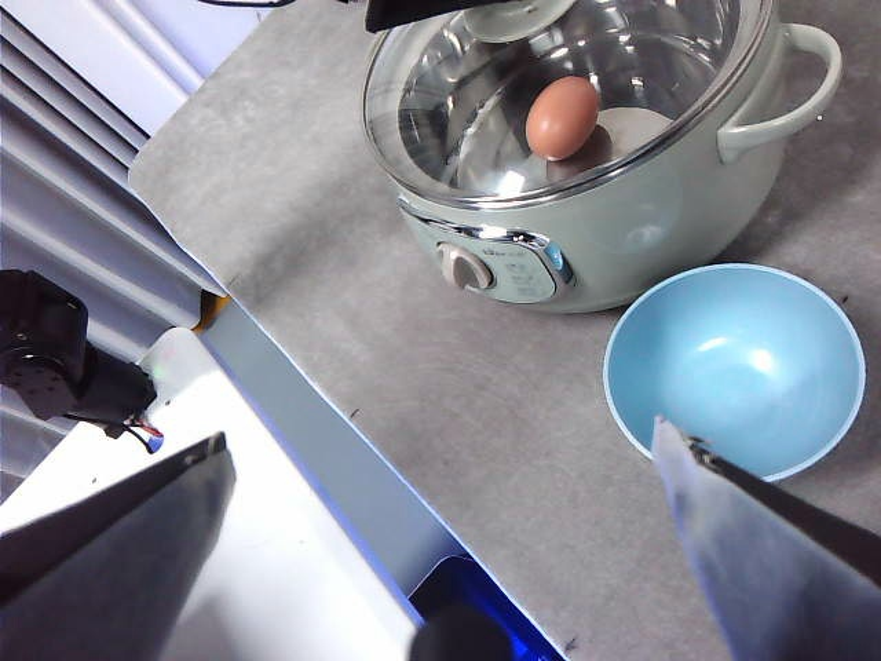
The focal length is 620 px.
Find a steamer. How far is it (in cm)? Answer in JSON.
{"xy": [606, 222], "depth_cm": 31.8}
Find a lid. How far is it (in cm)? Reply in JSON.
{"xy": [454, 97], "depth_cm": 45.1}
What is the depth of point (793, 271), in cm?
37.6
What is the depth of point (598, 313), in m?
0.419
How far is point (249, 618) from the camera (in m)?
0.434
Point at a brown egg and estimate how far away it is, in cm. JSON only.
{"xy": [563, 116], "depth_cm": 39.5}
